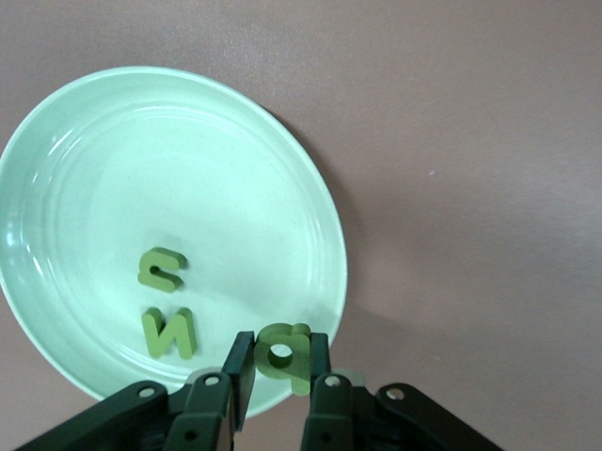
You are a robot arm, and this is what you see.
[request] Which is further off, the green plate located at (86, 122) or the spot at (135, 413)?
[reply] the green plate located at (86, 122)
[request] In this picture, how far from the camera is the spot at (449, 192)? (Unit: millimetres)
[reply] around 189 mm
[request] Which is farther out, the spot at (397, 278) or the spot at (280, 428)?
[reply] the spot at (280, 428)
[request] Compute the depth of the spot at (207, 228) in camera coordinates. (Unit: millimetres)
[reply] around 208 mm
[request] From this vantage point, how far off is the spot at (103, 167)? (Unit: millimetres)
[reply] around 207 mm
[request] From where this photo was taken, how far away is the spot at (76, 14)? (Unit: millimetres)
[reply] around 192 mm
[request] I'd like to know the distance between the spot at (135, 413) and the green plate located at (86, 122). (Unit: millimetres)
[reply] around 160 mm
